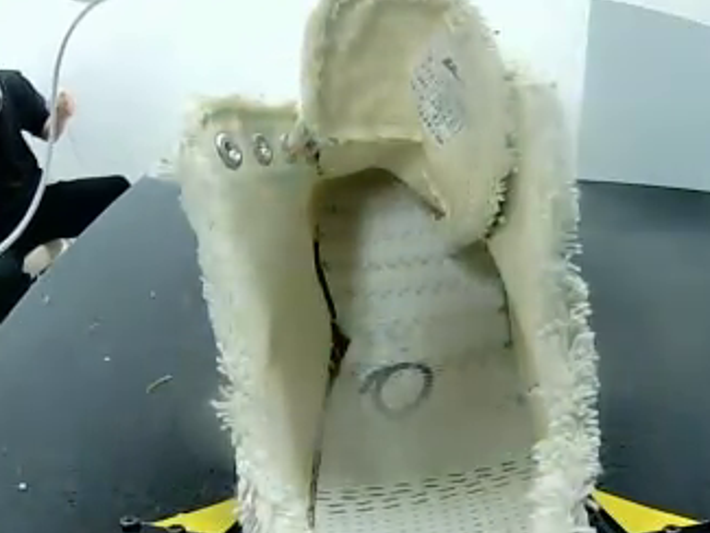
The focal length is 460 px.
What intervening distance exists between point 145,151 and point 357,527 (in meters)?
1.856

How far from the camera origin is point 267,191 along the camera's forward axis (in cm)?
13.4

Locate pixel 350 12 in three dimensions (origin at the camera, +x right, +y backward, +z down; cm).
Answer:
(-0.4, -12.3, -7.6)

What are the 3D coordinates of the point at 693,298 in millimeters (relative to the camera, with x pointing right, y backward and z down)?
(165, -183, 10)

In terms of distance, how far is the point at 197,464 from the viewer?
0.446ft

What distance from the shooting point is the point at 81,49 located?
144.6 centimetres

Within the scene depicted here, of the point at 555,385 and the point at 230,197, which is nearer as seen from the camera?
the point at 555,385

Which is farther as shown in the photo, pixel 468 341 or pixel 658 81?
pixel 658 81

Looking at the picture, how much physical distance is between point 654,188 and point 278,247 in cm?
30.5

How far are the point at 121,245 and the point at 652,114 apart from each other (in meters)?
0.387

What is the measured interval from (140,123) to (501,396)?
1.831 meters

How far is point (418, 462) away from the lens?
0.119 meters

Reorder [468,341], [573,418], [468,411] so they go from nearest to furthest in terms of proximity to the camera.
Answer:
[573,418] → [468,411] → [468,341]

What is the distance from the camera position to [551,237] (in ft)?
0.301

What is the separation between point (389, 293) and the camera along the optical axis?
6.79 inches

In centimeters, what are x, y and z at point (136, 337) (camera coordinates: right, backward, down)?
(-10.4, -19.9, 2.9)

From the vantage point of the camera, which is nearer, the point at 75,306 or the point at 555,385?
the point at 555,385

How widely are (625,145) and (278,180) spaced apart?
0.276m

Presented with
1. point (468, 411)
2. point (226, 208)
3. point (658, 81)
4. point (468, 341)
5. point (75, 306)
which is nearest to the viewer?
point (226, 208)

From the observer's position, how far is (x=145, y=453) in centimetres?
14.1

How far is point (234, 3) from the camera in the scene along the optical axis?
1.375 m

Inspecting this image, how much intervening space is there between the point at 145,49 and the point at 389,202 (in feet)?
5.612

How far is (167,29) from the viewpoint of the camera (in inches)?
56.09
